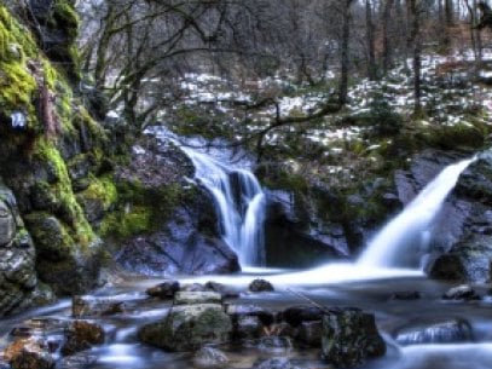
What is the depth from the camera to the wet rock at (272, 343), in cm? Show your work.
Opposite edges: (255, 343), (293, 344)
Real span across the view ≈ 36.8 cm
Apparent span = sqrt((293 - 255)^2 + (344 - 343)^2) = 38 px
Focal length ≈ 610 px
Depth = focal length * real span / apparent span = 610 * 36.8 / 38 = 590.7 cm
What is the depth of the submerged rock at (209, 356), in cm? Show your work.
Opposite edges: (193, 358), (229, 358)
Real span across the view ≈ 33.2 cm
Apparent span = 229 - 193 = 36 px
Depth = focal length * real span / apparent span = 610 * 33.2 / 36 = 562.6 cm
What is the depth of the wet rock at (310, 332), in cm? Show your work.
Opposite edges: (310, 320), (310, 346)
Real span across the view ≈ 25.8 cm
Apparent span = 346 - 320 = 26 px
Depth = focal length * real span / apparent span = 610 * 25.8 / 26 = 605.3 cm
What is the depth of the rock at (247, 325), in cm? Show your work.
Opposite edges: (234, 331), (264, 331)
Real span across the view ≈ 31.4 cm
Apparent span = 264 - 234 = 30 px
Depth = focal length * real span / apparent span = 610 * 31.4 / 30 = 638.5 cm
